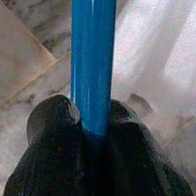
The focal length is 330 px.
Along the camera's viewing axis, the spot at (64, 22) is eight hundred twenty-nine millimetres out.
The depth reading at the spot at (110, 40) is seventy-three millimetres.
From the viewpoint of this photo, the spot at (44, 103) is ninety-two millimetres away.
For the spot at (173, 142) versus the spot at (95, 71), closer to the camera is the spot at (95, 71).
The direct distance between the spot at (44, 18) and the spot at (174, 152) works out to four hundred fifty millimetres.
